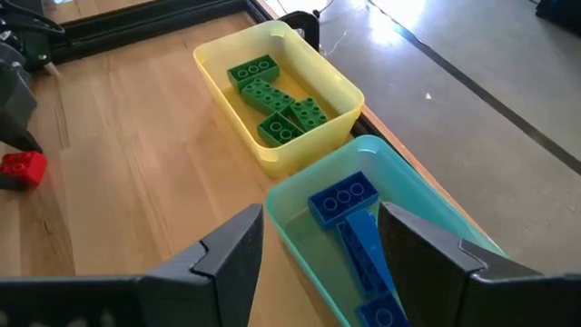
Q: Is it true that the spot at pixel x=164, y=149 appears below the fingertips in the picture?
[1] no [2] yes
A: [1]
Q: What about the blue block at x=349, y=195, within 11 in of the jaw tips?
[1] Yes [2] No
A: [1]
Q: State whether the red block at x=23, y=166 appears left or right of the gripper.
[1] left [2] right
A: [1]
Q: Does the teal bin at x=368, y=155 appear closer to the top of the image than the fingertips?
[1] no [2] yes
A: [2]
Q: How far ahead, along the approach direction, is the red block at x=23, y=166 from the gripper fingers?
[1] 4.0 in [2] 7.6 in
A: [2]
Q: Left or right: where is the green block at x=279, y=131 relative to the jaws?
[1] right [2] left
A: [2]
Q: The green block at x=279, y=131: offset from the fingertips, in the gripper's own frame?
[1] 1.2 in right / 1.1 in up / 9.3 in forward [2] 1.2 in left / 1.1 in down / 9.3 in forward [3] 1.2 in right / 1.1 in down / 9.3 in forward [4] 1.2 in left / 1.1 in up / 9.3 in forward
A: [2]
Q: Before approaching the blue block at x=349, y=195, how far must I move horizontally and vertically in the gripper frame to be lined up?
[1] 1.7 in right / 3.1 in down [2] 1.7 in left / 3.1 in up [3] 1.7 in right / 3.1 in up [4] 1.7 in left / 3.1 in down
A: [1]
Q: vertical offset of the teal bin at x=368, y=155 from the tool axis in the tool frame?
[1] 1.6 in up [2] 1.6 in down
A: [2]
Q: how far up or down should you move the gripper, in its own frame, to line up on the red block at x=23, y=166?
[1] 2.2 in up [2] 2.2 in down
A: [2]
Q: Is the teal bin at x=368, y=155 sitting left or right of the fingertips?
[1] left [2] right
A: [2]
